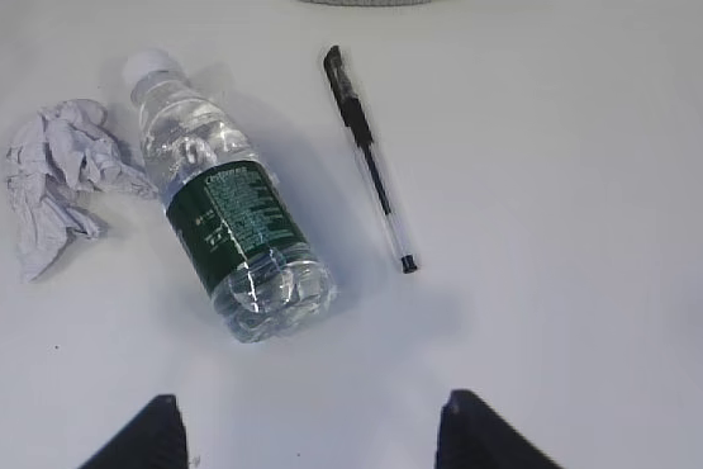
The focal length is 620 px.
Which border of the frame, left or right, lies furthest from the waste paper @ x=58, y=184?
right
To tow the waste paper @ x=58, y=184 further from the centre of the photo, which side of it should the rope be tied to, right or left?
left
